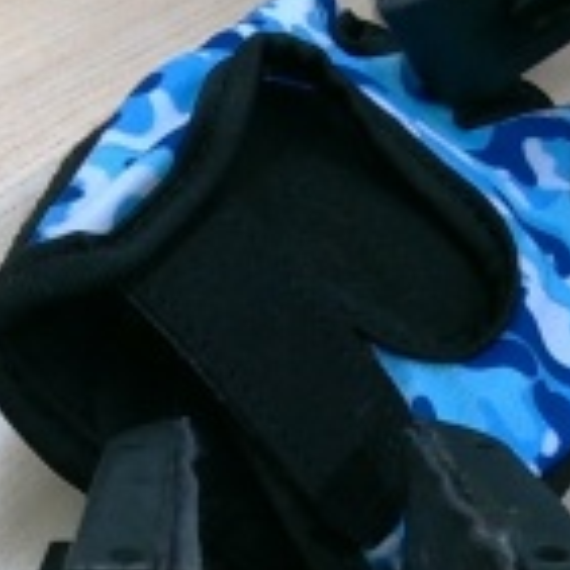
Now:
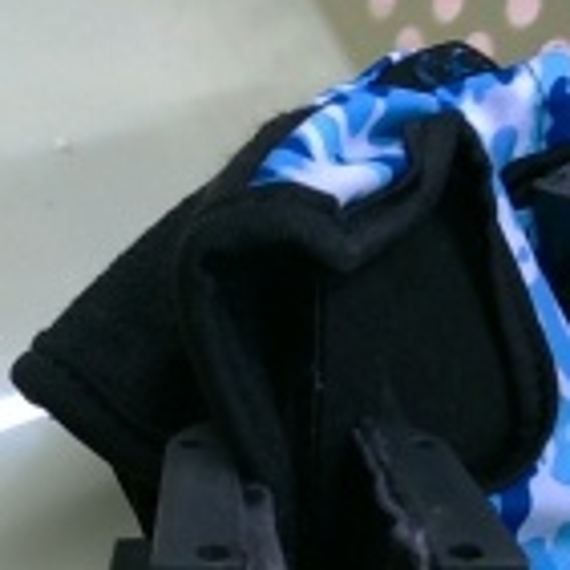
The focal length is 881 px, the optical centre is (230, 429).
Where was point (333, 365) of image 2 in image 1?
moved
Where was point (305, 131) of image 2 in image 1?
moved
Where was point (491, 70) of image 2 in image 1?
moved
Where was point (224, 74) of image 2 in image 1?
out of view
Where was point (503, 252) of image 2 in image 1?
moved
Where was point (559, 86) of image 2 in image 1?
moved
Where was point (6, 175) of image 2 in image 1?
out of view
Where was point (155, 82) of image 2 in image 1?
out of view
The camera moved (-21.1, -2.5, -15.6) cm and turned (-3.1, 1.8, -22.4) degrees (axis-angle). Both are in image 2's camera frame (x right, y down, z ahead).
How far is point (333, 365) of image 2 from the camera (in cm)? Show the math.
Match in image 1: it moved, so can't triangulate
Depth by eye ≈ 10.1 cm
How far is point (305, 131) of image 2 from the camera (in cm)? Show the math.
Match in image 1: it moved, so can't triangulate
Depth by eye ≈ 10.7 cm
